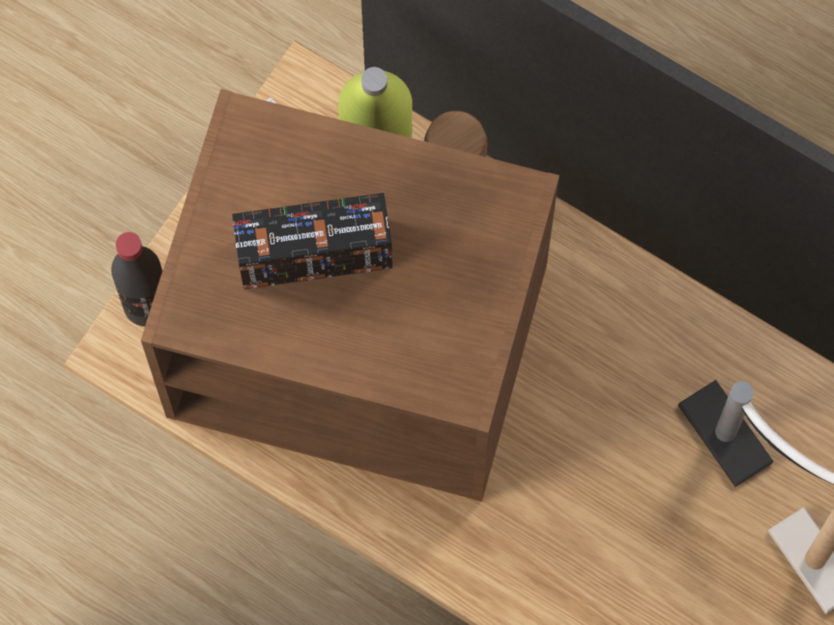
How far back from the lens is the bottle at 135,277?
331 cm

how much behind the box at 313,241 is the surface at 300,22
122 cm

Can you tell how far the surface at 338,548 is from the camera?
403 cm

Which lies at the greater depth: the surface at 362,616 or the surface at 300,452?
the surface at 362,616

At what distance from the camera does the surface at 269,442 appear?
341 cm

From this vantage point, how far off is the surface at 737,426?
334 cm

Work out how far the surface at 730,477 is from the camera's viewpoint.
340 cm

The surface at 300,452 from the bottle at 135,277, distance?
30 cm

